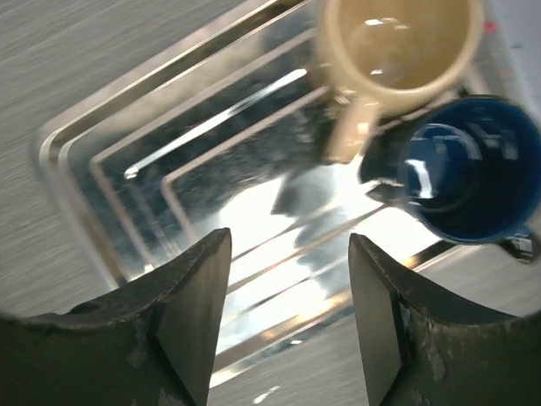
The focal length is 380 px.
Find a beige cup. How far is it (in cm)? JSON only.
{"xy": [399, 32], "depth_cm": 28.6}
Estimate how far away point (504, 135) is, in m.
0.243
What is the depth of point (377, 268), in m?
0.101
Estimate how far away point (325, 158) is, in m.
0.310
